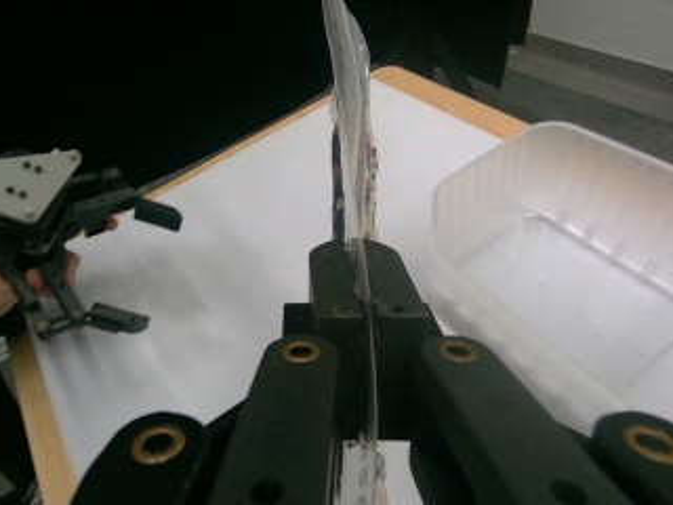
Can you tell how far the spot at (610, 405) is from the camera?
Estimated at 0.279 meters.
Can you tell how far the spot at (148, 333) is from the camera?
Estimated at 0.395 meters.
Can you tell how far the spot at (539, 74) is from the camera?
Estimated at 1.716 meters.
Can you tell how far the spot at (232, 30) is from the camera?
Estimated at 1.200 meters.
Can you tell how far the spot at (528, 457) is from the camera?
Estimated at 0.051 meters.
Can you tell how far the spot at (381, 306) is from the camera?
Estimated at 0.082 meters.
